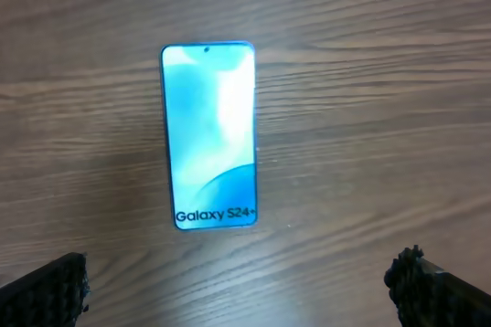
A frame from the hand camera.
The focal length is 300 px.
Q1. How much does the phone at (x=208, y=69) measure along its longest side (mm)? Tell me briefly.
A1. The object referred to as the phone at (x=208, y=69) is roughly 156mm long.

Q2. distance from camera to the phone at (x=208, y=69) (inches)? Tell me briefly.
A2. The distance between the lens and the phone at (x=208, y=69) is 9.5in.

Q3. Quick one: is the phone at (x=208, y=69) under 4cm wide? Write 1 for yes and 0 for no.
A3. 0

